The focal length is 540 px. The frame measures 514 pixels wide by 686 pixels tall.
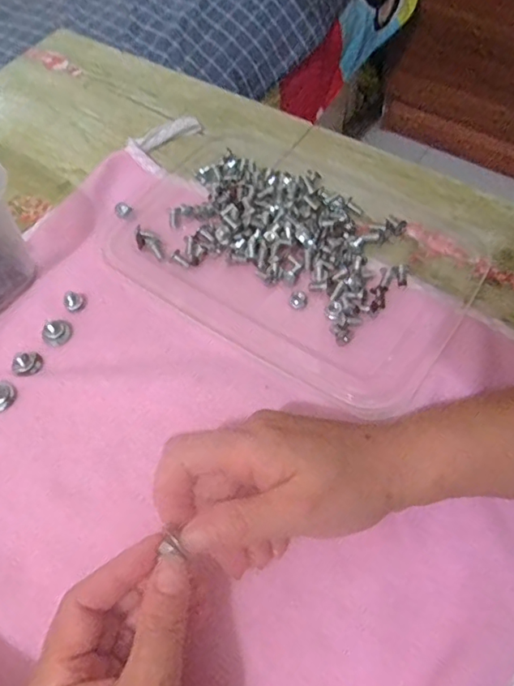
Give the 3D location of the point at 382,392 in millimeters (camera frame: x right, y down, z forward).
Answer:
(72, 28, 310)

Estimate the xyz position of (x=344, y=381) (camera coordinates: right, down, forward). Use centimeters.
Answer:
(5.1, 2.2, 31.2)

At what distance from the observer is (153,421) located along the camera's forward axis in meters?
0.309

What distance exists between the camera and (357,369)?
315 millimetres

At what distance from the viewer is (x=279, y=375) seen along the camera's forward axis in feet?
1.041

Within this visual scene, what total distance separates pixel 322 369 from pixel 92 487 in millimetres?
145

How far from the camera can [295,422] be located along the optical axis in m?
0.242

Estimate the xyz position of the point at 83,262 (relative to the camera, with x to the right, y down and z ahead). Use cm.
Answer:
(-11.9, -5.6, 37.2)

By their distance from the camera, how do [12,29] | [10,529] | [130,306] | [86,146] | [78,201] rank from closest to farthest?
[10,529]
[130,306]
[78,201]
[86,146]
[12,29]

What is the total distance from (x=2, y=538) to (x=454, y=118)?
1.604 metres

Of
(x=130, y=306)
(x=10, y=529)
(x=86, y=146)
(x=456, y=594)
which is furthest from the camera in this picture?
(x=86, y=146)

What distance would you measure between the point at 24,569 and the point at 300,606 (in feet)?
0.461

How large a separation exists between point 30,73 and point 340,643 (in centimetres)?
52.2

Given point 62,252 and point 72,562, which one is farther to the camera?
point 62,252

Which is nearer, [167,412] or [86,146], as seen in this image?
[167,412]

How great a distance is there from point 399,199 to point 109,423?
0.247m

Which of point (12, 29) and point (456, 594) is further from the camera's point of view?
point (12, 29)

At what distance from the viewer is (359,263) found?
345 millimetres

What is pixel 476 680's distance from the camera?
0.763ft

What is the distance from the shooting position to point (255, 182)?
379mm

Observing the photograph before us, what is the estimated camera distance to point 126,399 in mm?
316

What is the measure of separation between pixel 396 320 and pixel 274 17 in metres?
0.613

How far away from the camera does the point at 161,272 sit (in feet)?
1.176
